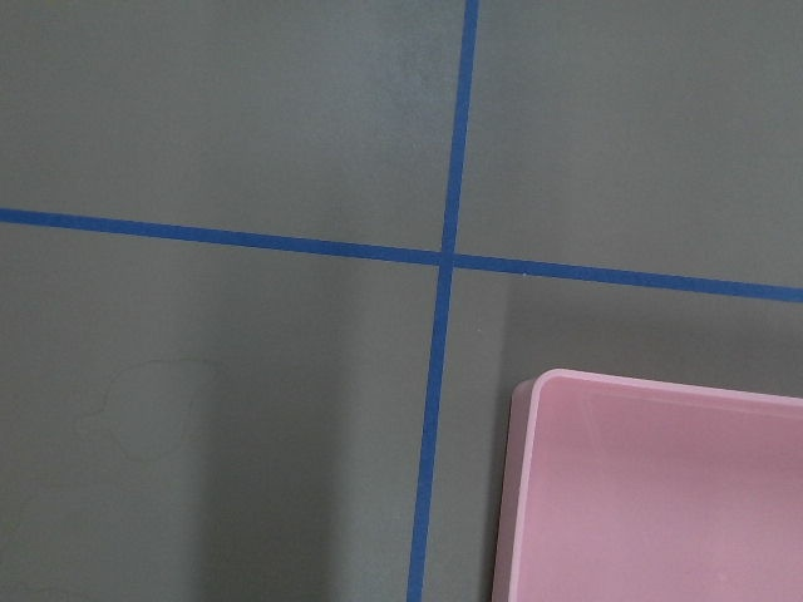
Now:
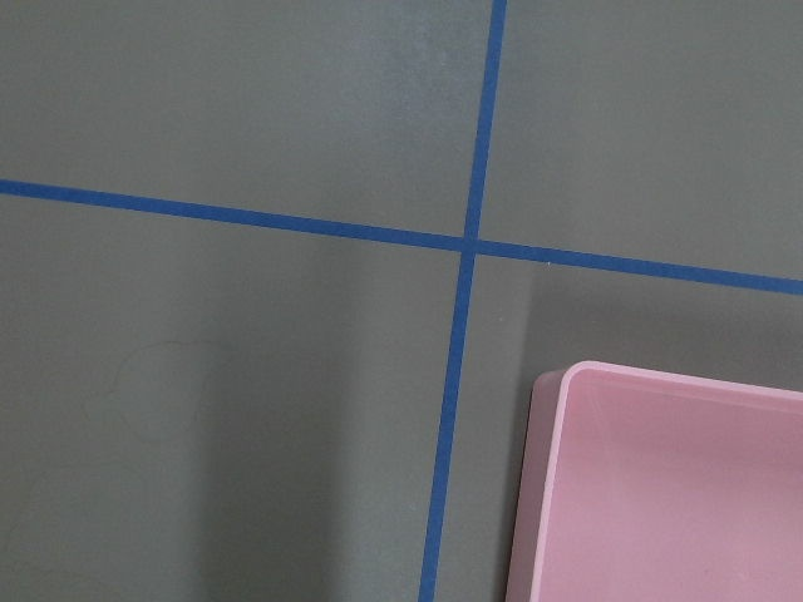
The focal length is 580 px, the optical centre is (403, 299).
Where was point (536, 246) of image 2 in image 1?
[511, 258]
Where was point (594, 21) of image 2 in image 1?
[561, 41]
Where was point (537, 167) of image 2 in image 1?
[510, 182]
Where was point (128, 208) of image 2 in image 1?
[116, 232]
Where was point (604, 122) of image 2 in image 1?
[573, 137]
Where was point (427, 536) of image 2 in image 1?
[412, 544]
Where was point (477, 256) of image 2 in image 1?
[454, 269]
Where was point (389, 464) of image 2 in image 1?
[374, 475]
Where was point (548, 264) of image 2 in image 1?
[524, 275]
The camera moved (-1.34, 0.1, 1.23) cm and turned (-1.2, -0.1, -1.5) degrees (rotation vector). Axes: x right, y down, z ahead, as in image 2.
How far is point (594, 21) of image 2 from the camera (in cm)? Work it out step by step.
Same point in image 1: (561, 41)
Lens distortion: small
Without the rotation = (561, 41) rotated by (1.2, 0.1, 1.5) degrees = (571, 30)
Parallax in x = 571 − 594 = -23 px
Pixels from centre = 571 − 403 = 168 px
Depth = (focal length × move right − pixels from centre × move ahead) / parallax = (580 × (-1.34) − 168 × 1.23) / (-23) = (-777.2 − 206.64) / (-23) = -983.84 / (-23) = 42.8 cm
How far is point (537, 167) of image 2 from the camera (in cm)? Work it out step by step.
Same point in image 1: (510, 182)
Lens distortion: small
Without the rotation = (510, 182) rotated by (1.2, 0.1, 1.5) degrees = (515, 172)
Parallax in x = 515 − 537 = -22 px
Pixels from centre = 515 − 403 = 112 px
Depth = (focal length × move right − pixels from centre × move ahead) / parallax = (580 × (-1.34) − 112 × 1.23) / (-22) = (-777.2 − 137.76) / (-22) = -914.96 / (-22) = 41.6 cm
